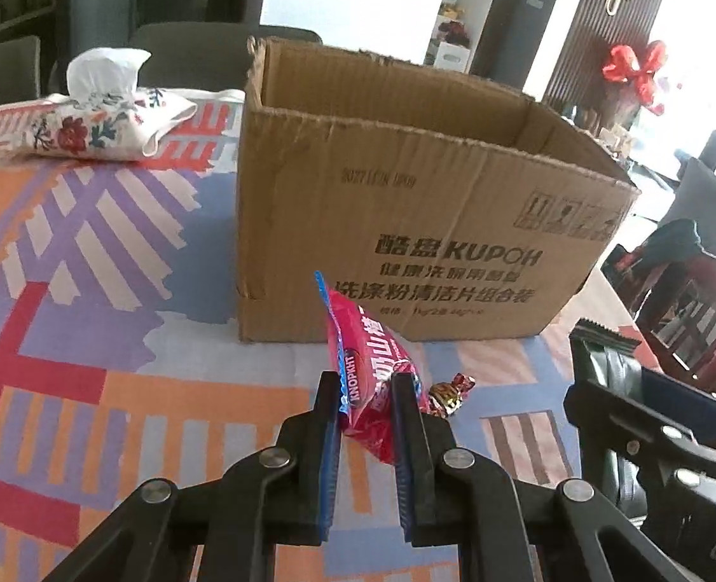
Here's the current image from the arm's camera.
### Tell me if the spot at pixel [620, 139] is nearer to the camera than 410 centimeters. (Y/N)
Y.

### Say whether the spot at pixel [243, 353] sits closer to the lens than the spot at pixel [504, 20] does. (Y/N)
Y.

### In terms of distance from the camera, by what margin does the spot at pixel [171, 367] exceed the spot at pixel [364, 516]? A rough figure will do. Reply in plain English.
With the spot at pixel [364, 516] set to zero depth, the spot at pixel [171, 367] sits at 3 centimeters.

